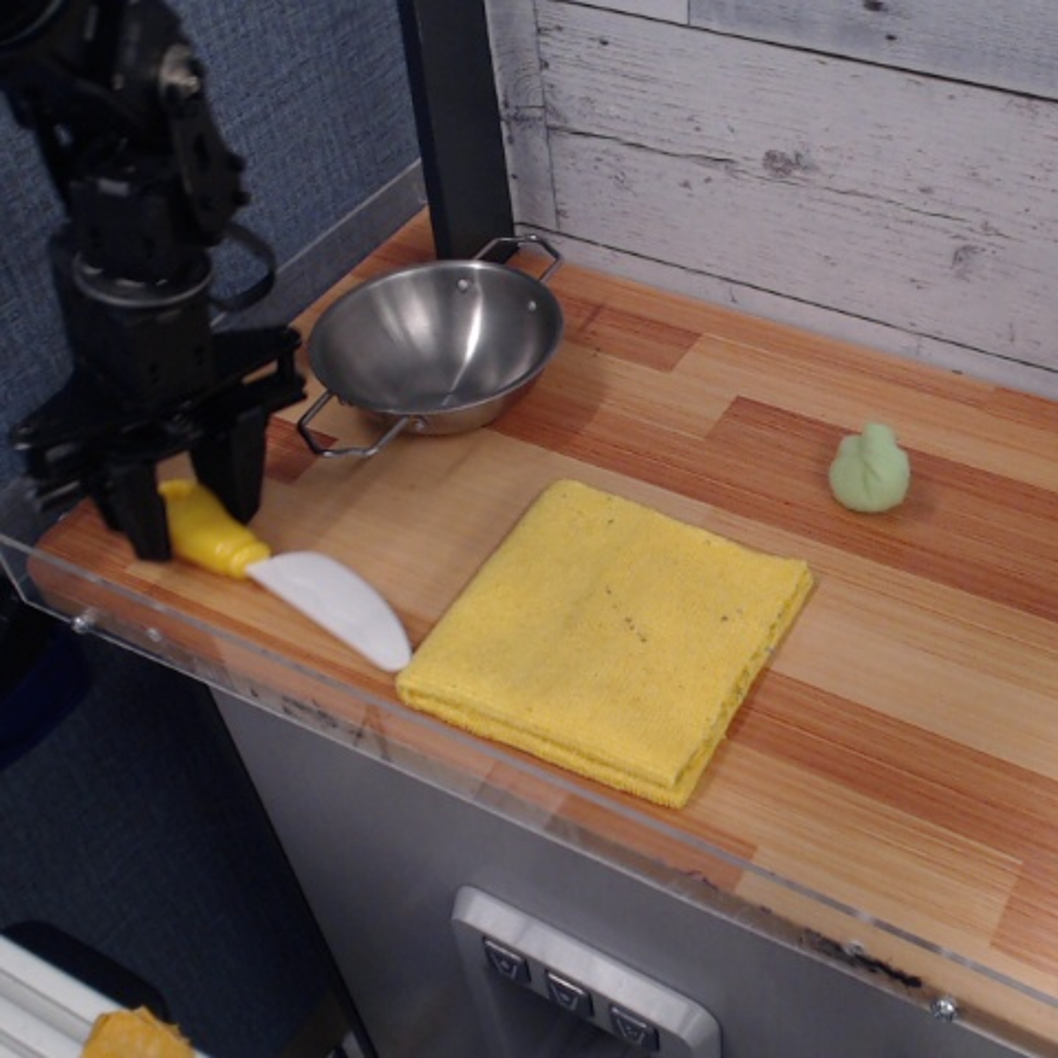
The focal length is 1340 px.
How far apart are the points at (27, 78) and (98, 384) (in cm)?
13.3
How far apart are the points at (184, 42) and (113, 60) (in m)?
0.04
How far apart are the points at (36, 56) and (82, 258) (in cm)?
11.2
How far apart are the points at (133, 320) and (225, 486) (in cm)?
9.1
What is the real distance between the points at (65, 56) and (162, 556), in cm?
19.7
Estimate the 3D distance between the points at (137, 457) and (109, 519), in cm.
4.6
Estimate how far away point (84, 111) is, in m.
0.35
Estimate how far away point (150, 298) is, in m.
0.40
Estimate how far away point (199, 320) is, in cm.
42.8
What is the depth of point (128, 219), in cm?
39.2
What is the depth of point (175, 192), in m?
0.39
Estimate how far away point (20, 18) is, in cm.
28.9
